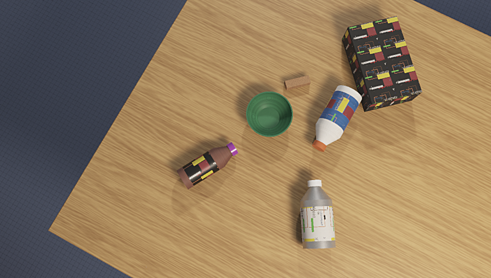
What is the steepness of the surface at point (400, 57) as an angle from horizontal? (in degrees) 0
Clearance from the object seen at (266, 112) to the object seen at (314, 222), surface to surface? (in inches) 4.7
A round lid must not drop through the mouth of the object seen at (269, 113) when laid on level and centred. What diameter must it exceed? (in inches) 3.9
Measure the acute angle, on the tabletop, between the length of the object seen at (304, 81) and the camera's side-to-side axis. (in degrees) 14
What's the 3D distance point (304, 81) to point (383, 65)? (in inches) 7.1
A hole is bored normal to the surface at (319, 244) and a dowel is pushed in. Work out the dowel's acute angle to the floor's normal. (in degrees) 8
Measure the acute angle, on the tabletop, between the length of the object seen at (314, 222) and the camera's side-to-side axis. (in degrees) 88
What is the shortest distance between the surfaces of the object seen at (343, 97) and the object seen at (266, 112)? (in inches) 2.1
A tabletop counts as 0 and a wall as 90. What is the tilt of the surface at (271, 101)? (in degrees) 47
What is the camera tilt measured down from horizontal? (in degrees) 78
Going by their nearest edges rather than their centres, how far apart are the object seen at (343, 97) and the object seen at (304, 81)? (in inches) 2.3
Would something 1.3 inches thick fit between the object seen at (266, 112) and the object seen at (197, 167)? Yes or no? yes
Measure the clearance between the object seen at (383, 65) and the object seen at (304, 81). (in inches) 4.2
